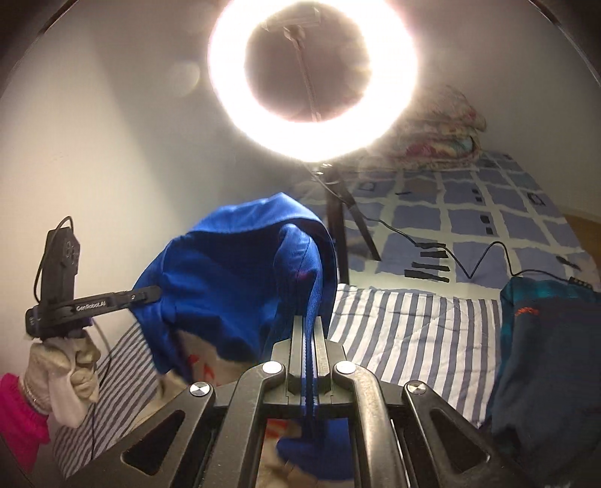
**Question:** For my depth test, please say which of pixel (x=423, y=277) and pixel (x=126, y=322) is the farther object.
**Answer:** pixel (x=126, y=322)

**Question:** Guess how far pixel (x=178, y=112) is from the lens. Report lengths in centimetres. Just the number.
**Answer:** 47.0

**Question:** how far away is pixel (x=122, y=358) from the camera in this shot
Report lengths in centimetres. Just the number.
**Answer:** 32.4

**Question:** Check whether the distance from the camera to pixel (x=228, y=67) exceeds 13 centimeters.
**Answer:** Yes.

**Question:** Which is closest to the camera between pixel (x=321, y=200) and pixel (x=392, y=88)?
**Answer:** pixel (x=392, y=88)

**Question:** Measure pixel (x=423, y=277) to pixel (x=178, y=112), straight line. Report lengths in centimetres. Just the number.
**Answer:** 69.2

